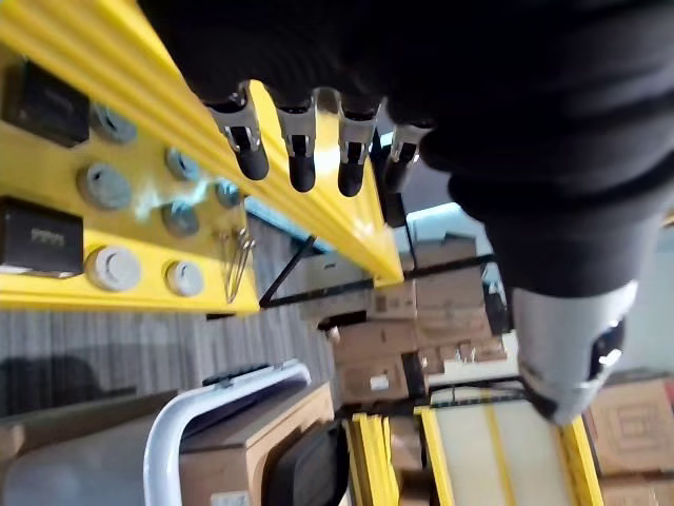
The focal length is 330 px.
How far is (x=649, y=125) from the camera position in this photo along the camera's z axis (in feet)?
0.240

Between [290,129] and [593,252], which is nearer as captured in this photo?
[593,252]

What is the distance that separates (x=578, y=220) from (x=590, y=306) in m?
0.042

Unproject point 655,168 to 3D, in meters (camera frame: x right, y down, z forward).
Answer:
(0.079, -0.026, 0.082)

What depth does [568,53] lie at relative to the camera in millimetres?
66

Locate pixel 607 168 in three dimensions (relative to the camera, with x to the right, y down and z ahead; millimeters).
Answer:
(64, -25, 80)

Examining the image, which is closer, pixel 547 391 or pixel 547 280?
pixel 547 280

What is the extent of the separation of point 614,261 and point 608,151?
42 millimetres

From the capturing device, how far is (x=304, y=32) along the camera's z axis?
76 mm

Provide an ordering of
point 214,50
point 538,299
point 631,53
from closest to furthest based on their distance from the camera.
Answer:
point 631,53 < point 214,50 < point 538,299

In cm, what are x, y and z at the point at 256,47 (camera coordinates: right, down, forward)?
(-2.3, -5.8, 8.4)

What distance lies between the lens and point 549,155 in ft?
0.265

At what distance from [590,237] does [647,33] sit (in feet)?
0.168

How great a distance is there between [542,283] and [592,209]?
3.6cm

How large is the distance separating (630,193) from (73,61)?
26.3 centimetres

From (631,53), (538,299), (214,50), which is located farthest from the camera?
(538,299)

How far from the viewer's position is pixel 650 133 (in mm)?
74

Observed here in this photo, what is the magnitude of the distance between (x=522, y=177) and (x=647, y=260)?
0.060 meters

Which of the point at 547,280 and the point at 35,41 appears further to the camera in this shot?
the point at 35,41

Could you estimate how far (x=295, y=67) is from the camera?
8.9cm

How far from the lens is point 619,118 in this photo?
0.236 feet

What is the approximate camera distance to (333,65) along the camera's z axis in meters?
0.082

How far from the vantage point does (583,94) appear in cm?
7.0
